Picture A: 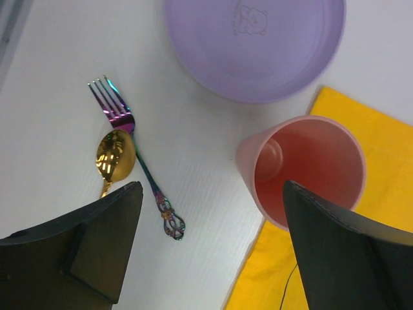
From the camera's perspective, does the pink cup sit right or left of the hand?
right
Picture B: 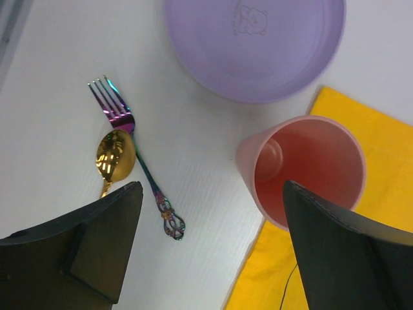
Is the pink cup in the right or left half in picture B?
right
